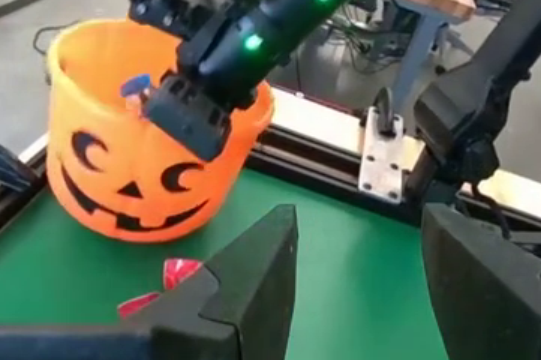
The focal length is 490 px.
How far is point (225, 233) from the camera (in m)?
0.454
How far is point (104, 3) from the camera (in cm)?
263.7
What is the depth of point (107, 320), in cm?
35.5
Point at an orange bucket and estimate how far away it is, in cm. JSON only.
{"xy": [135, 186], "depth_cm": 34.0}
